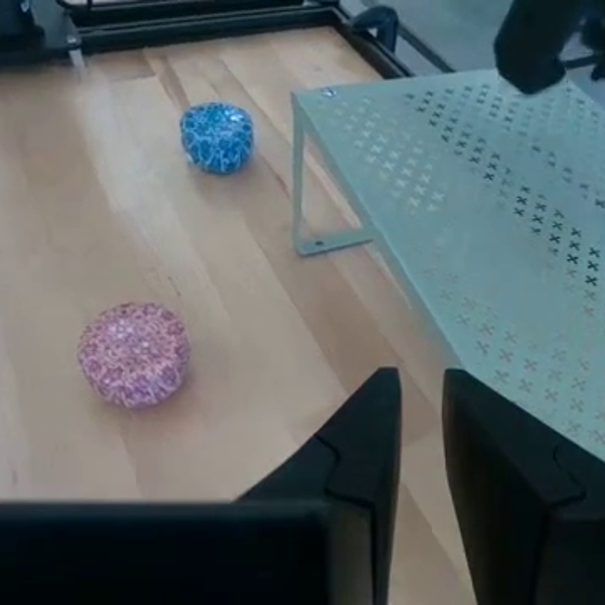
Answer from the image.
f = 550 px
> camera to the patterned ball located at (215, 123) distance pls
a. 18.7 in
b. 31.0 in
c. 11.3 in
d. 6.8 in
a
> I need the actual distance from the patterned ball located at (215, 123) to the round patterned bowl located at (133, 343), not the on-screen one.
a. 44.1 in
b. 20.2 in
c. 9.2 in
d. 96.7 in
c
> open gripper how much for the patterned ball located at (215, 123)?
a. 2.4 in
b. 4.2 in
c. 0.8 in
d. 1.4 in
a
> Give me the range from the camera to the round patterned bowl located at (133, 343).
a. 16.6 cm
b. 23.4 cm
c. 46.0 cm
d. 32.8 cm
d
